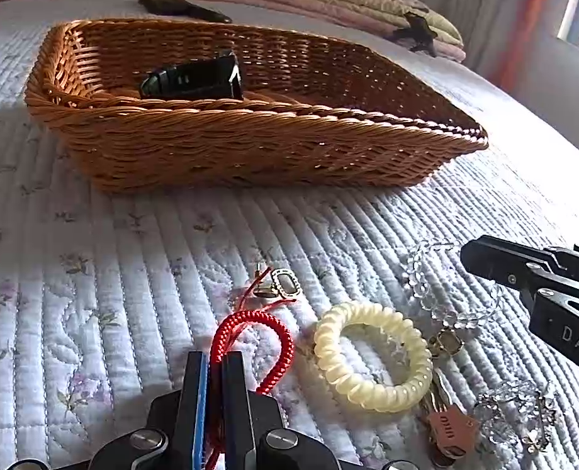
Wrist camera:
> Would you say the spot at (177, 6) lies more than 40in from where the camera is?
no
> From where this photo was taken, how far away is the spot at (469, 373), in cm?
16.6cm
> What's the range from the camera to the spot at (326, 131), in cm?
17.6cm
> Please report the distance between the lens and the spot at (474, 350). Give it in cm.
17.8cm
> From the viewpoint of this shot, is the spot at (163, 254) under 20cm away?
yes
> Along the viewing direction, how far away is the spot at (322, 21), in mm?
1101mm
